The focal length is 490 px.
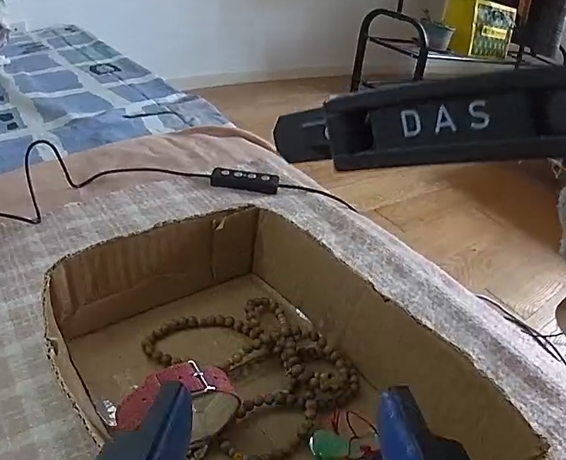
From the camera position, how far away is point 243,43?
1.82 m

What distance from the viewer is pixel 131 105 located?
2.382 feet

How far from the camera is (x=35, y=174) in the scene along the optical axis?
1.585 feet

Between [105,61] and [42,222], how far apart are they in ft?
2.26

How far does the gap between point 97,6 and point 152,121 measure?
1.04 meters

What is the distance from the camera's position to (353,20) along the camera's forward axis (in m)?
2.04

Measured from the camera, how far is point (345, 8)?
198.9 cm

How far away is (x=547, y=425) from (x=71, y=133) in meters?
0.63

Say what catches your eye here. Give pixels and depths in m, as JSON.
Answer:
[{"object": "cardboard box", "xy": [445, 350], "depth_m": 0.249}]

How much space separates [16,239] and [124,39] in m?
1.36

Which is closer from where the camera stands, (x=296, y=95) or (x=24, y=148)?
(x=24, y=148)

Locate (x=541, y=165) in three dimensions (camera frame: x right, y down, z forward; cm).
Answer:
(91.7, -24.4, 154.4)

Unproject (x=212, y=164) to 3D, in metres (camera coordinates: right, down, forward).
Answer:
(-0.079, -0.075, 0.540)

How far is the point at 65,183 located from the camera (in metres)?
0.47

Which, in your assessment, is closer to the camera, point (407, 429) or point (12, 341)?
point (407, 429)

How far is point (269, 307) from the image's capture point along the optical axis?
1.101 ft

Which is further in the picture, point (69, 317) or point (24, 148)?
point (24, 148)

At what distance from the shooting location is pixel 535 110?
89 mm
